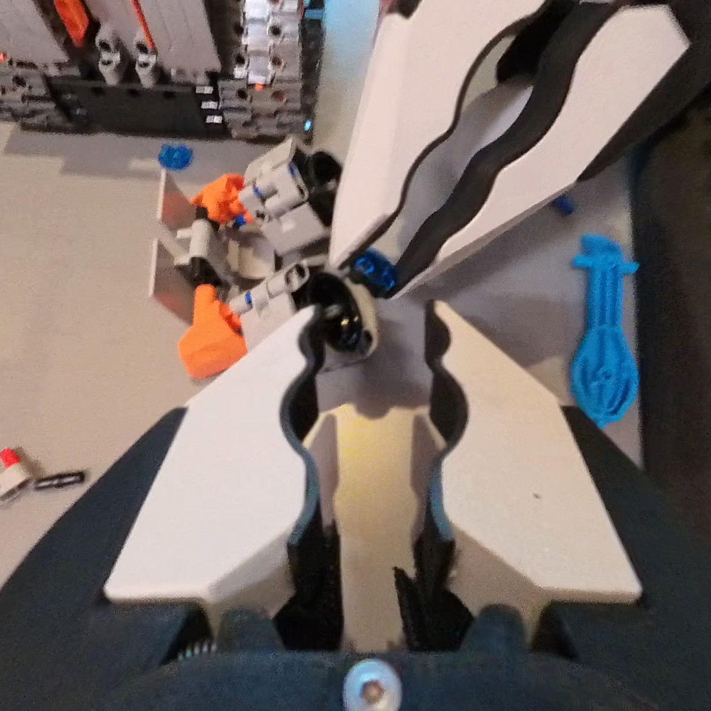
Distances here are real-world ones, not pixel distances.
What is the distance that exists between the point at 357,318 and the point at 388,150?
0.053 metres

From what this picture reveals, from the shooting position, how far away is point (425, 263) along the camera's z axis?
14.2 cm

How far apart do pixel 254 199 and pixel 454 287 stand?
0.097m

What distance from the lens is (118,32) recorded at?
21.8 cm

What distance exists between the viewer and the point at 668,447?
18.3 cm

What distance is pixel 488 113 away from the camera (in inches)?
6.28

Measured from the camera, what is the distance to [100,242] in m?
0.233

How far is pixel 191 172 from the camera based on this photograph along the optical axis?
0.251m

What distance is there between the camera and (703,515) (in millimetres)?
168

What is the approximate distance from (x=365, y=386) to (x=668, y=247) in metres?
0.152

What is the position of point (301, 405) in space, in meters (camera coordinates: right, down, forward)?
(-0.011, 0.010, 0.102)

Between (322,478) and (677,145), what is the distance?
0.772 ft

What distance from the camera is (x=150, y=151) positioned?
255 millimetres

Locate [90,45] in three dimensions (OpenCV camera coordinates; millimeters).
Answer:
(-117, -138, 221)

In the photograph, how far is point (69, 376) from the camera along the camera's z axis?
20.7cm

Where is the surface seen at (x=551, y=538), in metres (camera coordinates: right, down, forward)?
(0.028, 0.026, 0.068)
